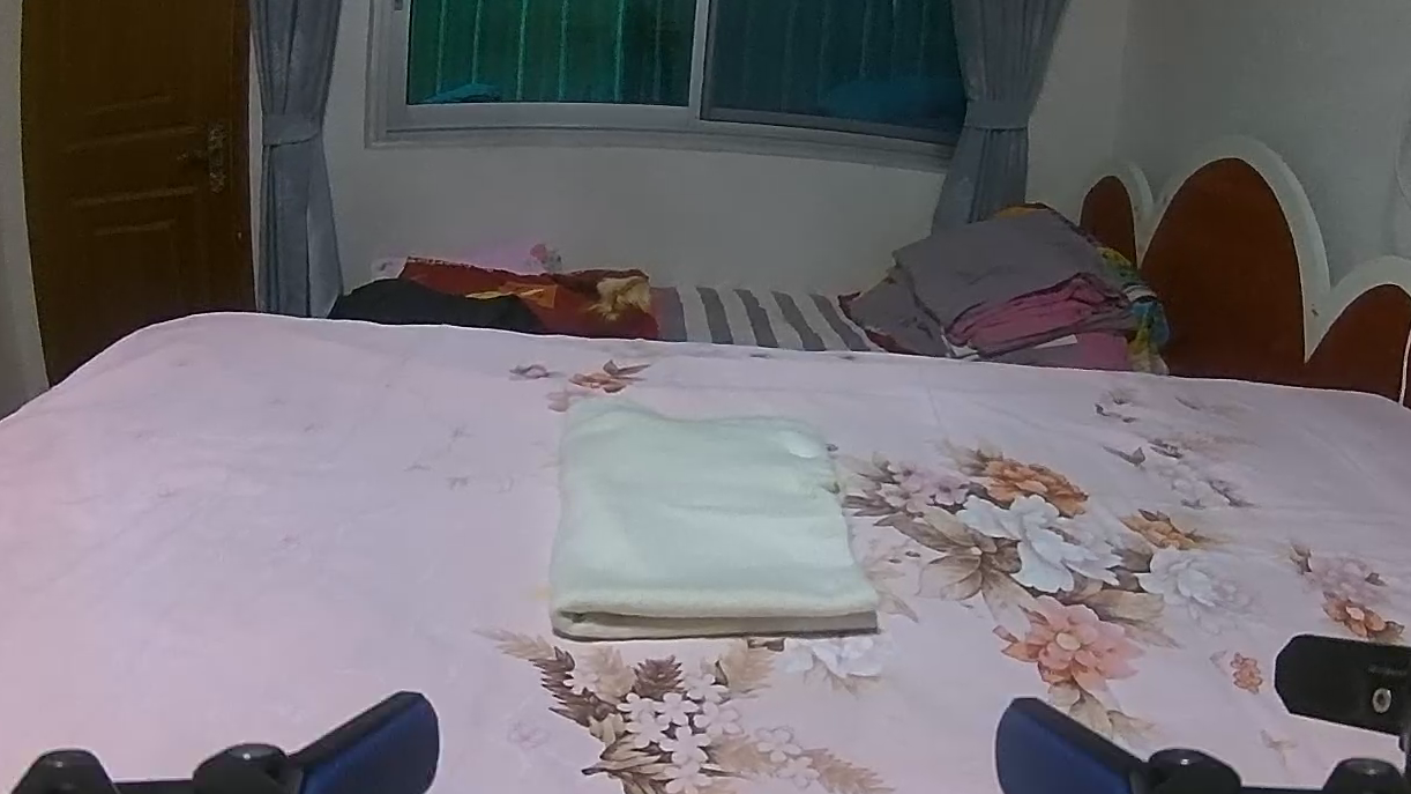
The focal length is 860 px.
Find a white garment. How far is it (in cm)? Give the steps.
Location: (693, 529)
Edges: (560, 520), (845, 520)
Apparent size = 845 - 560 = 285 px
Real size: about 17.6 cm
Depth = focal length * real size / apparent size = 860 * 17.6 / 285 = 53.1 cm
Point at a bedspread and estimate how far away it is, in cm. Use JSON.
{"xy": [251, 529], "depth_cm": 49.3}
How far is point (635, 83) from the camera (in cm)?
209.9
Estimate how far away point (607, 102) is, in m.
2.112
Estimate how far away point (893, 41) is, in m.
2.116
